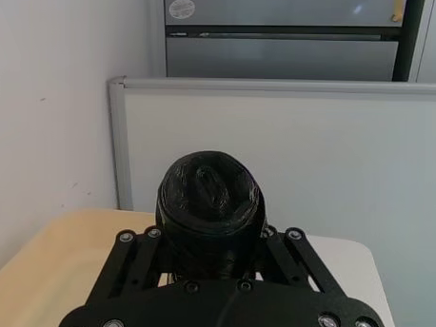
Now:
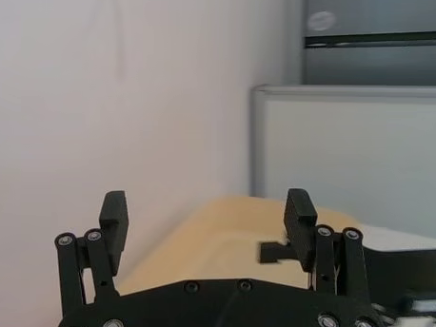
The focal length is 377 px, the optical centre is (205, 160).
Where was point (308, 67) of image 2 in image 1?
[170, 58]
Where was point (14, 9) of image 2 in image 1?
out of view
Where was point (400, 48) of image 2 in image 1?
[258, 41]
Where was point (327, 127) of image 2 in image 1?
[191, 122]
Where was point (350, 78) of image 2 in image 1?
[214, 70]
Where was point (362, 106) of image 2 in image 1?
[224, 99]
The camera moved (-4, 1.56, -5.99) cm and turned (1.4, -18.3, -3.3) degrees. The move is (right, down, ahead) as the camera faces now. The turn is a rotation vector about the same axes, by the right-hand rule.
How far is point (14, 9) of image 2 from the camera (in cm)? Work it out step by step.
Match in image 1: out of view, so can't triangulate
Depth ≈ 35.9 cm
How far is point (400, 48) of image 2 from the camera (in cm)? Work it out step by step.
Match in image 1: (258, 41)
Lens distortion: small
With the camera's turn undone = (258, 41) rotated by (-1.4, 18.3, 3.3) degrees = (398, 46)
Disparity in x = 398 - 400 = -2 px, too small to triangulate
Depth ≈ 92.4 cm
